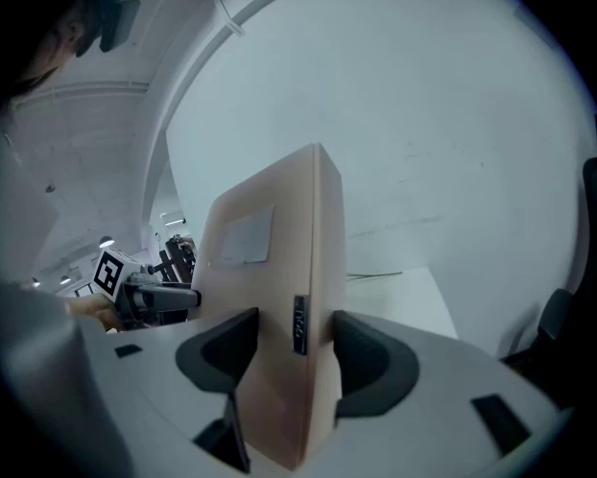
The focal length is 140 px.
- Looking at this photo, what's the depth of the spot at (378, 122)?
- That's 301 mm.
- Looking at this photo, what's the depth of the spot at (415, 290)?
- That's 303 mm.
- Looking at this photo, what's the depth of the spot at (360, 161)?
- That's 362 mm.
- Looking at this photo, what's the depth of the spot at (326, 312)?
- That's 86 mm.
- Looking at this photo, what's the depth of the spot at (232, 317)?
- That's 76 mm.
- Looking at this photo, what's the depth of the spot at (414, 128)?
- That's 263 mm.
- What's the 3D distance the spot at (232, 317) to the spot at (415, 290)?
- ~416 mm
- Depth estimate for the spot at (387, 295), please.
- That's 336 mm.
